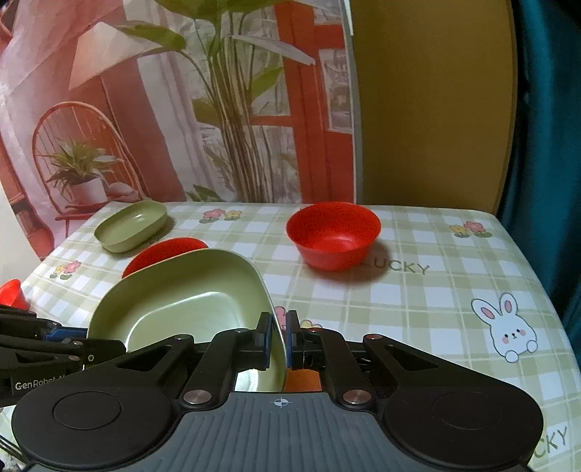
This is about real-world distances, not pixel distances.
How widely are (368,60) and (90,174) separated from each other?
0.744m

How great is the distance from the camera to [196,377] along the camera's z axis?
0.209 ft

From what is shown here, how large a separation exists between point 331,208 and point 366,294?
0.138 m

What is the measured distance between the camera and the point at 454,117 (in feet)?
1.186

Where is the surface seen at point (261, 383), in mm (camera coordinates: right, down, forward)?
(-9, 73, 139)

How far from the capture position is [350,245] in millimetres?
372

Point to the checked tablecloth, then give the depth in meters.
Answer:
[417, 308], 0.273 meters

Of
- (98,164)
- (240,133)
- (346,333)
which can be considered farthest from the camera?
(98,164)

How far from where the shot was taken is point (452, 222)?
15.76 inches

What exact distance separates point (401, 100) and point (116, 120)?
604mm

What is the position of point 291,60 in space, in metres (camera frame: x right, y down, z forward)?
(0.023, -0.327, 0.377)

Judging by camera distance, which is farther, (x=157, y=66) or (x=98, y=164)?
(x=98, y=164)

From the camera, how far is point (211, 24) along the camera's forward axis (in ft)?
1.128

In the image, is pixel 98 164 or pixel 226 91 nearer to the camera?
pixel 226 91

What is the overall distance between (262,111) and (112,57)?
370mm

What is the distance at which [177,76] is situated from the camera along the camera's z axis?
423 mm

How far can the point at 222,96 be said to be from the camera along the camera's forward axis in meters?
0.442

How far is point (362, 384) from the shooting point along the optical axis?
0.198ft
